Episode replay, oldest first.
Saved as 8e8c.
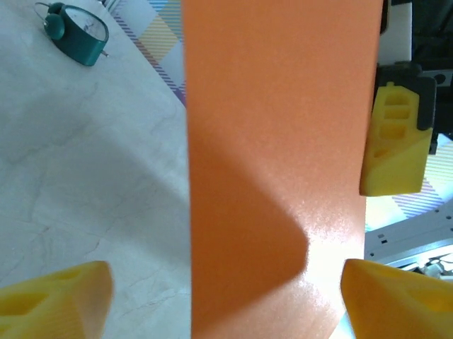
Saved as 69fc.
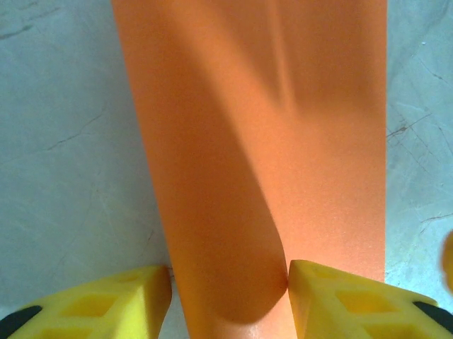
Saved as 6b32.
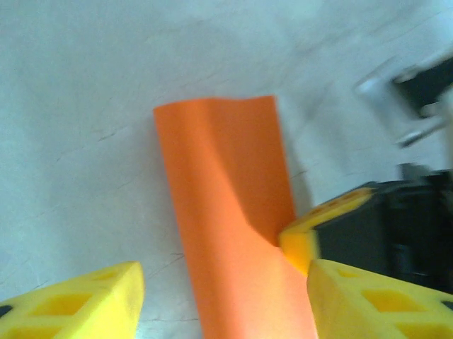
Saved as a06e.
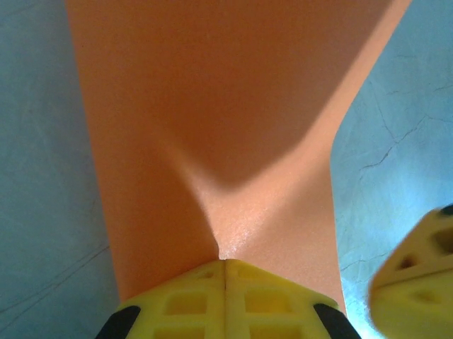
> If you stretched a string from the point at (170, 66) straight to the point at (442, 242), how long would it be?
9.6 centimeters
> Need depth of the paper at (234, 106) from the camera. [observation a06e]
8.6 centimeters
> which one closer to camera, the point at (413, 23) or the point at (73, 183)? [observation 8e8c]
the point at (413, 23)
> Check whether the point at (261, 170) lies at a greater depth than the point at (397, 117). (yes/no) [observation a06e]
no
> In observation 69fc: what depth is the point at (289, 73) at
8.6 centimeters
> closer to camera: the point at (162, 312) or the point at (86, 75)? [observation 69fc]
the point at (86, 75)
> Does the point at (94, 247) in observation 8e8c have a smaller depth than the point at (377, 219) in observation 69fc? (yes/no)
no
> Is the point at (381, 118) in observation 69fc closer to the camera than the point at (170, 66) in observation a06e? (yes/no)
no
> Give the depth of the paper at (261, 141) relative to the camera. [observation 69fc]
8.8 centimeters
